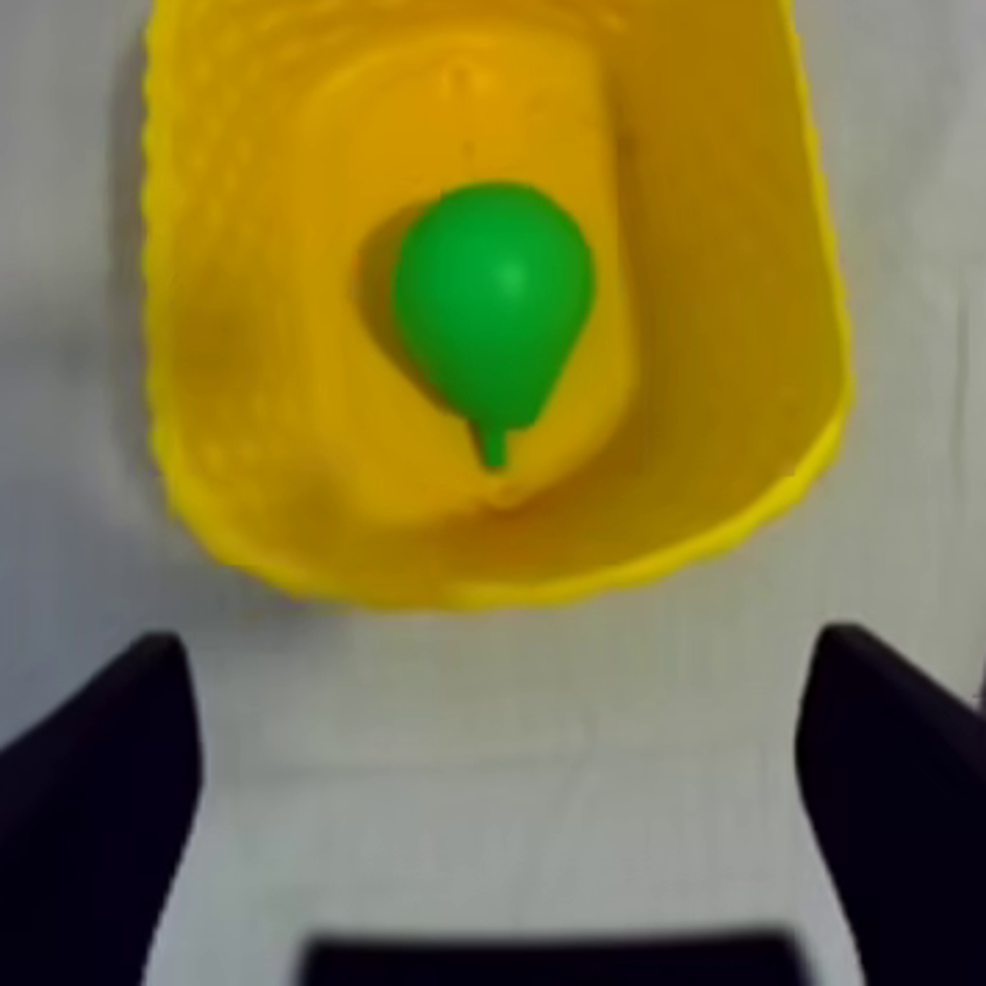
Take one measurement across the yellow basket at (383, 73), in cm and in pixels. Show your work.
Actual span: about 19.0 cm
Edge pixels: (148, 276), (837, 276)
Span in pixels = 837 - 148 = 689 px
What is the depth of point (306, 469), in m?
0.351
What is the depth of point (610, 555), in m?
0.277
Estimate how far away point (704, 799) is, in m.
0.385
